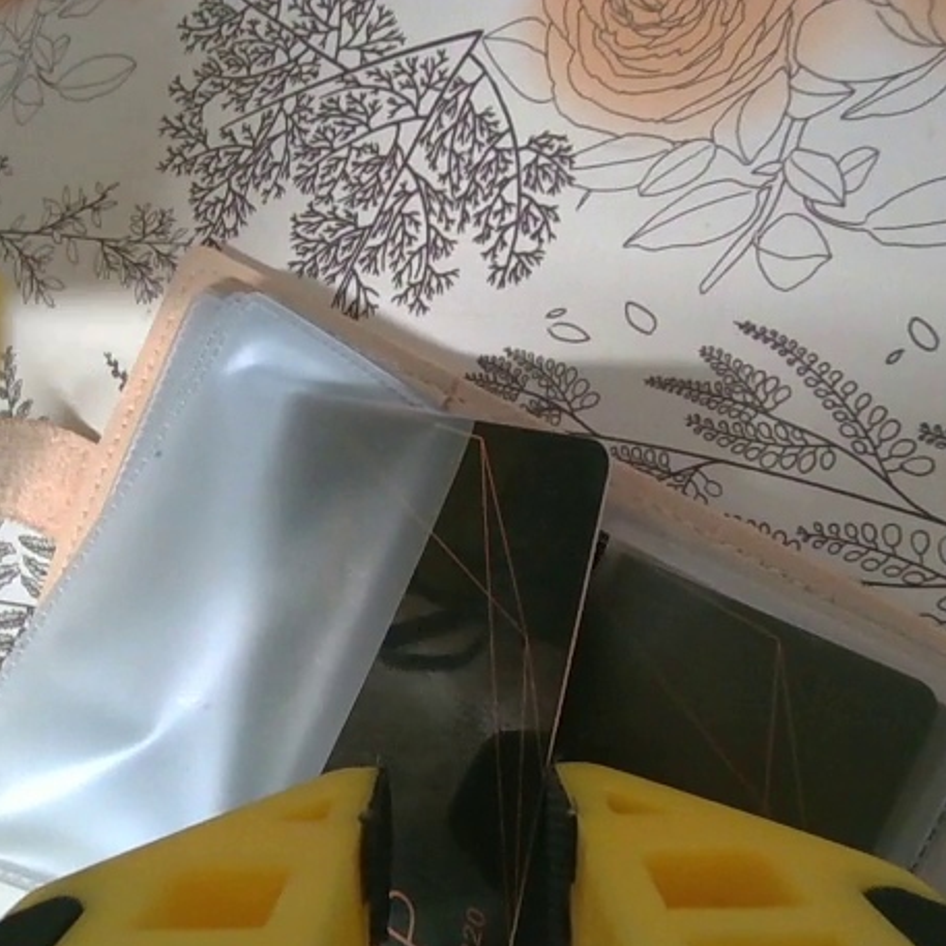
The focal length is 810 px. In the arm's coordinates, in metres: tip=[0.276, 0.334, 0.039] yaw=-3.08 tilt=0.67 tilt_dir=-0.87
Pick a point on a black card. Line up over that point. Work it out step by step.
Black card: pixel (514, 537)
Spot straight below the gripper: (483, 791)
Offset right in the image ≈ 0.005 m
Offset up in the image ≈ 0.031 m
Image right, in the arm's axes = (cos(yaw), sin(yaw)) = (cos(-3.08), sin(-3.08)) = (-0.998, -0.062)
Image up, in the arm's axes = (-sin(yaw), cos(yaw)) = (0.062, -0.998)
Move = offset right * image right + offset up * image up = 0.005 * (-0.998, -0.062) + 0.031 * (0.062, -0.998) = (-0.003, -0.031) m
Goal = tip + move = (0.276, 0.334) + (-0.003, -0.031) = (0.273, 0.303) m
Distance to move = sqrt((-0.003)^2 + (-0.031)^2) = 0.031 m
Lined up before the move (within 0.02 m)? 0.031 >= 0.02, so no
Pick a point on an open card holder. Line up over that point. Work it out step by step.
Open card holder: pixel (205, 580)
Spot straight below the gripper: (483, 791)
Offset right in the image ≈ -0.055 m
Offset up in the image ≈ 0.025 m
Image right, in the arm's axes = (cos(yaw), sin(yaw)) = (cos(-3.08), sin(-3.08)) = (-0.998, -0.062)
Image up, in the arm's axes = (-sin(yaw), cos(yaw)) = (0.062, -0.998)
Move = offset right * image right + offset up * image up = -0.055 * (-0.998, -0.062) + 0.025 * (0.062, -0.998) = (0.056, -0.022) m
Goal = tip + move = (0.276, 0.334) + (0.056, -0.022) = (0.332, 0.312) m
Distance to move = sqrt(0.056^2 + (-0.022)^2) = 0.060 m
Lined up before the move (within 0.02 m)? 0.060 >= 0.02, so no
